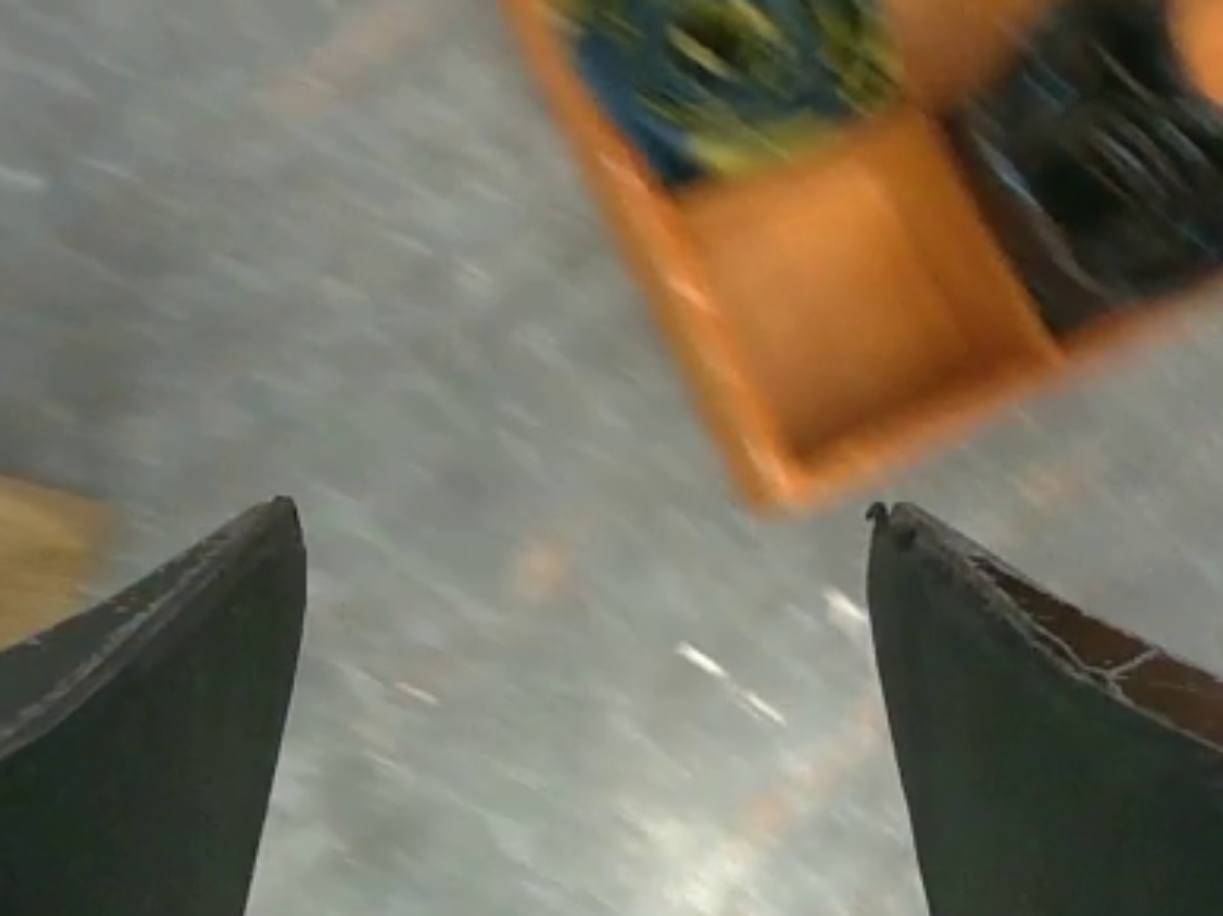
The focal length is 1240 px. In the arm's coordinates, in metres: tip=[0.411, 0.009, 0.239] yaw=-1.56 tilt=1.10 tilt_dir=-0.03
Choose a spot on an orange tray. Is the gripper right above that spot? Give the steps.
Orange tray: pixel (839, 298)
Going straight down, the gripper lands at: (528, 620)
Offset right in the image ≈ 0.097 m
Offset up in the image ≈ 0.101 m
Image right, in the arm's axes = (cos(yaw), sin(yaw)) = (cos(-1.56), sin(-1.56)) = (0.011, -1.000)
Image up, in the arm's axes = (-sin(yaw), cos(yaw)) = (1.000, 0.011)
Move = offset right × image right + offset up × image up = 0.097 × (0.011, -1.000) + 0.101 × (1.000, 0.011) = (0.102, -0.096) m
Goal = tip + move = (0.411, 0.009) + (0.102, -0.096) = (0.513, -0.087) m
Distance to move = √(0.102² + (-0.096)²) = 0.140 m
Lined up (within 0.02 m)? 0.140 ≥ 0.02, so no
